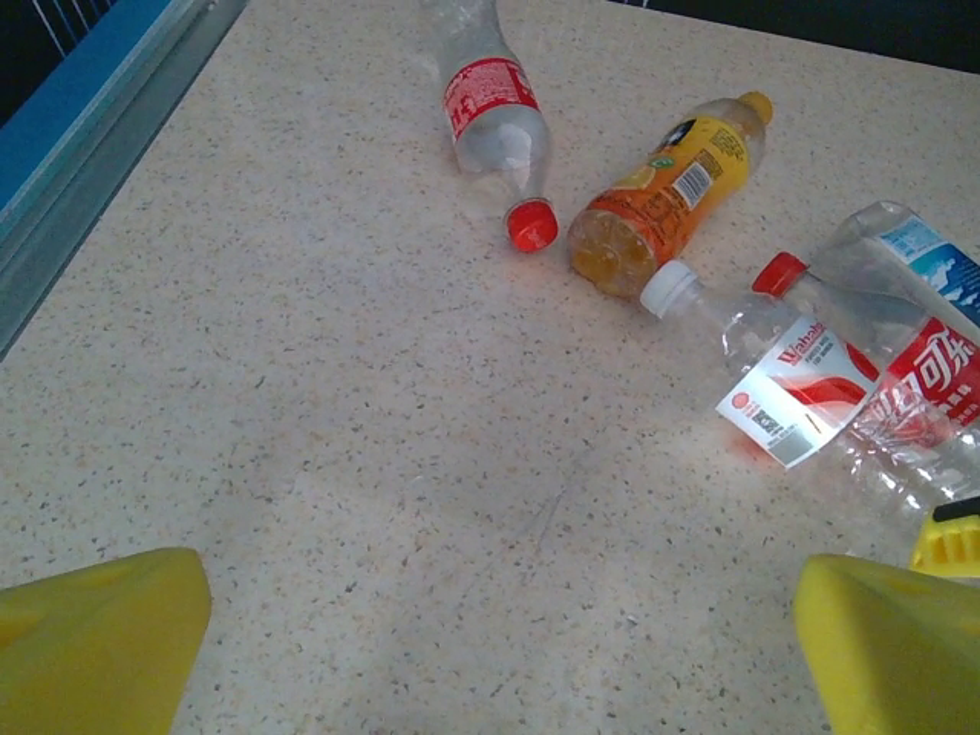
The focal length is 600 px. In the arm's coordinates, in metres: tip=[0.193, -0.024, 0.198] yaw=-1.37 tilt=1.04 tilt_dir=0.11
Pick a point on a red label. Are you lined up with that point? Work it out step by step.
Red label: pixel (484, 84)
Where the gripper would land if lowered straight down: (431, 683)
Offset right in the image: about 0.008 m
Offset up in the image: about 0.338 m
Image right, in the arm's axes = (cos(yaw), sin(yaw)) = (cos(-1.37), sin(-1.37)) = (0.199, -0.980)
Image up, in the arm's axes = (-sin(yaw), cos(yaw)) = (0.980, 0.199)
Move = offset right * image right + offset up * image up = 0.008 * (0.199, -0.980) + 0.338 * (0.980, 0.199) = (0.333, 0.059) m
Goal = tip + move = (0.193, -0.024) + (0.333, 0.059) = (0.526, 0.035) m
Distance to move = sqrt(0.333^2 + 0.059^2) = 0.338 m
Lined up (within 0.02 m)? 0.338 >= 0.02, so no
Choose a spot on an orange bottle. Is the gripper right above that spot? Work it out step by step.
Orange bottle: pixel (637, 225)
Where the gripper would land if lowered straight down: (431, 683)
Offset right in the image: about 0.095 m
Offset up in the image: about 0.222 m
Image right, in the arm's axes = (cos(yaw), sin(yaw)) = (cos(-1.37), sin(-1.37)) = (0.199, -0.980)
Image up, in the arm's axes = (-sin(yaw), cos(yaw)) = (0.980, 0.199)
Move = offset right * image right + offset up * image up = 0.095 * (0.199, -0.980) + 0.222 * (0.980, 0.199) = (0.236, -0.049) m
Goal = tip + move = (0.193, -0.024) + (0.236, -0.049) = (0.429, -0.073) m
Distance to move = sqrt(0.236^2 + (-0.049)^2) = 0.241 m
Lined up (within 0.02 m)? 0.241 >= 0.02, so no
